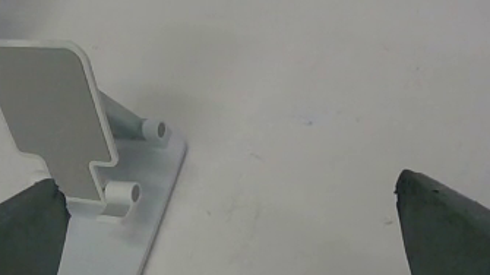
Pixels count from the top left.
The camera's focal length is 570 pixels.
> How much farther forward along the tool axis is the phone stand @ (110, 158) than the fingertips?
81 millimeters in the pointing direction.
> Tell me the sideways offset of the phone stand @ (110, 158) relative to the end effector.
Approximately 60 millimeters to the left.
